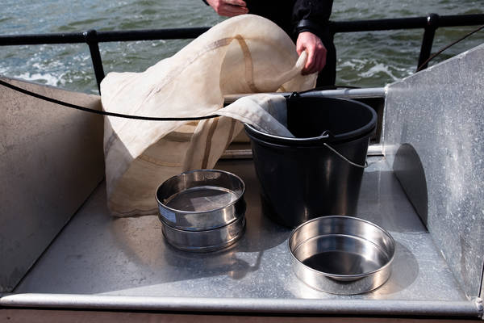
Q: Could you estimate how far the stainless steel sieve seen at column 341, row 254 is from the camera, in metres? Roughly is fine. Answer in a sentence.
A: The estimated depth of the stainless steel sieve seen at column 341, row 254 from the camera is 1.49 m.
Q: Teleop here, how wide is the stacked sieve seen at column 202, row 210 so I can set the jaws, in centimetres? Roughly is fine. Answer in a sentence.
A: For the stacked sieve seen at column 202, row 210, the width is 19 cm.
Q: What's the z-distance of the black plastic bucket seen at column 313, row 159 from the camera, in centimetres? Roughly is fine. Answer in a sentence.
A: Seen from the camera, the black plastic bucket seen at column 313, row 159 lies at a depth of 144 cm.
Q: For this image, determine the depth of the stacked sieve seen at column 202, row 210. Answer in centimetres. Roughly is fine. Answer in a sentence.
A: The distance from the camera to the stacked sieve seen at column 202, row 210 is 157 cm.
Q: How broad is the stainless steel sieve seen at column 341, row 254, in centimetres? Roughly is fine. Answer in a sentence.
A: The real-world width of the stainless steel sieve seen at column 341, row 254 is close to 23 cm.
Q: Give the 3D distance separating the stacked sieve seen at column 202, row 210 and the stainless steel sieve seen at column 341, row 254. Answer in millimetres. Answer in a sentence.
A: As the crow flies, the stacked sieve seen at column 202, row 210 to the stainless steel sieve seen at column 341, row 254 is 338 mm.
